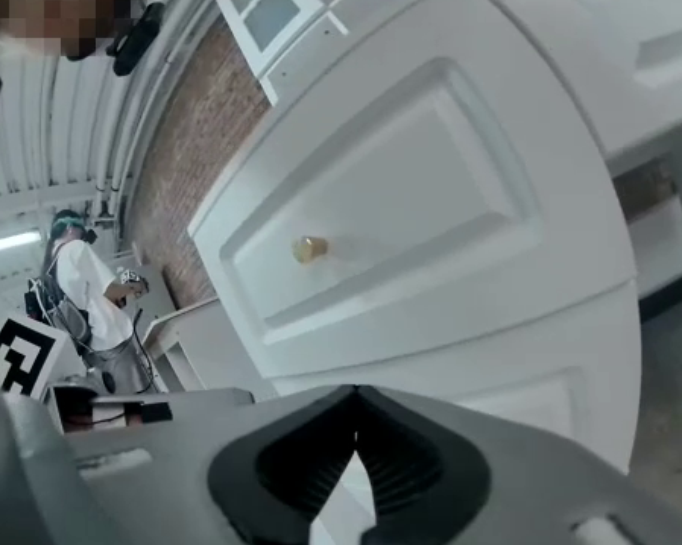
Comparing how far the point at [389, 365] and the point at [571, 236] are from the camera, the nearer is the point at [571, 236].
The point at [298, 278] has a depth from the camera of 20.0 cm.
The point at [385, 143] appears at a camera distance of 13.2 cm.
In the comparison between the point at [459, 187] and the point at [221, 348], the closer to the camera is the point at [459, 187].
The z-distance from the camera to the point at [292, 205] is 18.5 cm.
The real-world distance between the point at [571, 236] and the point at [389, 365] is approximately 15.8 cm.
